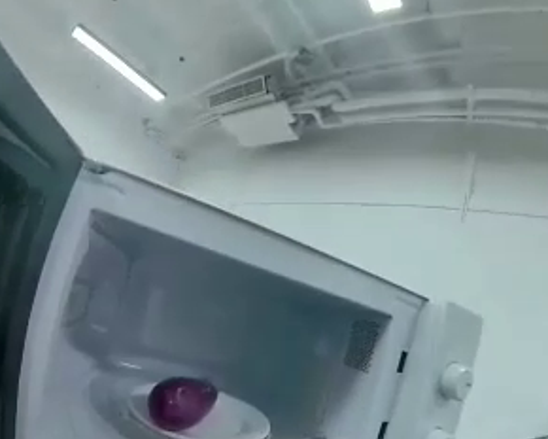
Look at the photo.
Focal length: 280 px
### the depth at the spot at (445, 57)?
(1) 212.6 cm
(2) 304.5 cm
(1) 212.6 cm

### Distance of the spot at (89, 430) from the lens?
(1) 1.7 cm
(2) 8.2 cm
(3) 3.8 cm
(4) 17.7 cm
(4) 17.7 cm

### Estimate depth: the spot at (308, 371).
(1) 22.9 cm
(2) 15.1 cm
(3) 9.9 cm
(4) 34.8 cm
(4) 34.8 cm

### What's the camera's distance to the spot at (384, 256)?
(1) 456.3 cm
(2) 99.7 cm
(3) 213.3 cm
(3) 213.3 cm

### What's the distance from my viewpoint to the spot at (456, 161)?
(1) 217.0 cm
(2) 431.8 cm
(1) 217.0 cm

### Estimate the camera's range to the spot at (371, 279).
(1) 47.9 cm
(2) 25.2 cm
(2) 25.2 cm

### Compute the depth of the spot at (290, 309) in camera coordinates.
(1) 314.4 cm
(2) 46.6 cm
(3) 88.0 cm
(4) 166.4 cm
(2) 46.6 cm

